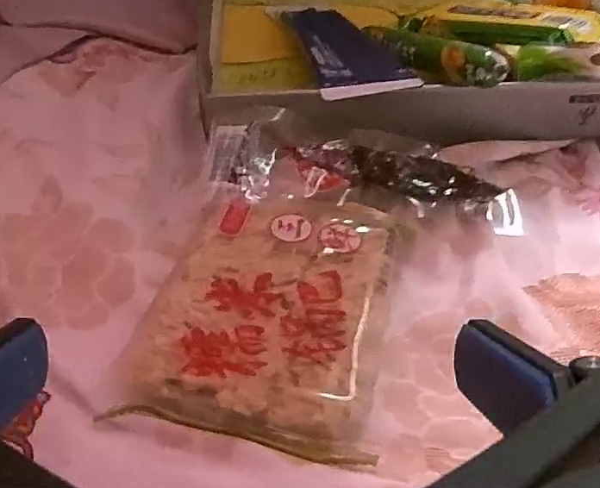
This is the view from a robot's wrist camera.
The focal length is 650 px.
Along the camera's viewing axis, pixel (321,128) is 0.27 meters out.
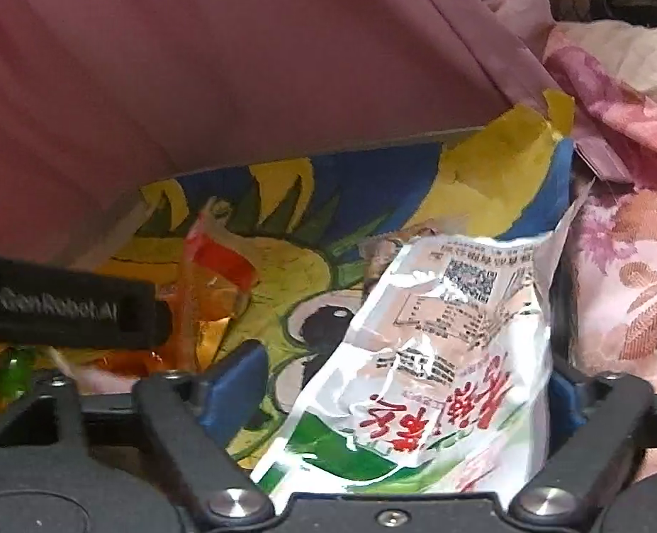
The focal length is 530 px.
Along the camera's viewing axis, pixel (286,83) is 0.42 meters out.
